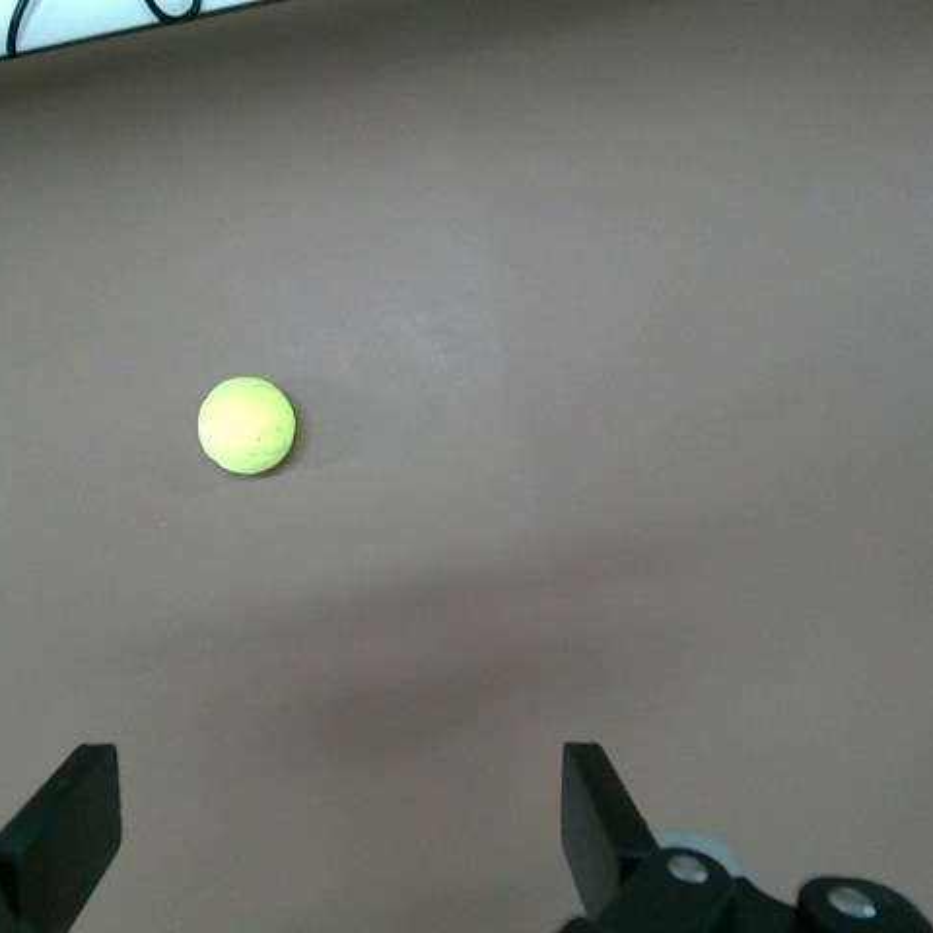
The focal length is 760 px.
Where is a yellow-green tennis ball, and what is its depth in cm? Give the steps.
Pixel: (243, 413)
Edge pixels: (199, 425), (294, 425)
Span in pixels = 294 - 199 = 95 px
Real span: about 7.0 cm
Distance from the camera = focal length * real span / span in pixels = 760 * 7.0 / 95 = 56.0 cm
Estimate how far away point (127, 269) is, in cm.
58.3
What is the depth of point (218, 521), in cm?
58.6
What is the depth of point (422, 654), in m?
0.589
